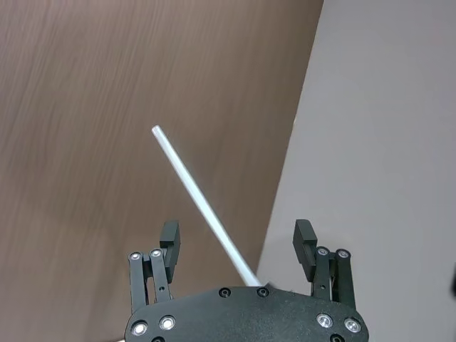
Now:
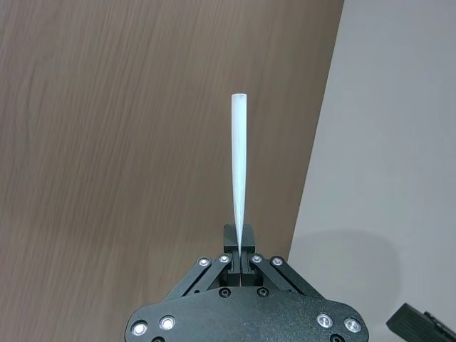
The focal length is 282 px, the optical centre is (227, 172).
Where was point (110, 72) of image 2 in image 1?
[110, 98]
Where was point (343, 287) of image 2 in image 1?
hidden
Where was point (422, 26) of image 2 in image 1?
[373, 43]
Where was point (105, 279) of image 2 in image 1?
[109, 247]
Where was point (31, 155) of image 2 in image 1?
[57, 158]
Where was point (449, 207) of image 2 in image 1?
[391, 196]
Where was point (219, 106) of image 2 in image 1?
[199, 116]
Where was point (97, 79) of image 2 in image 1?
[100, 104]
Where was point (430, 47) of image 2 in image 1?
[379, 61]
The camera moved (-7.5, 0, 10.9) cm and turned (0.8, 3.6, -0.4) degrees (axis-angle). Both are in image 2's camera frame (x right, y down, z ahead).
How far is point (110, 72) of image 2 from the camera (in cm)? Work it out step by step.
Same point in image 1: (110, 98)
Lens distortion: small
With the camera's turn undone = (110, 98) rotated by (-0.8, -3.6, 0.4) degrees = (90, 99)
Shift in y = 99 - 72 = 27 px
Pixels from centre = 99 - 172 = -73 px
Depth = (focal length * move down - pixels from centre * move ahead) / shift = (282 * 0 - (-73) * 10.9) / 27 = (0 - (-795.7)) / 27 = 795.7 / 27 = 29.5 cm
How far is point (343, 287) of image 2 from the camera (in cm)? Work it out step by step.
Same point in image 1: hidden, so can't triangulate
Depth ≈ 59.6 cm
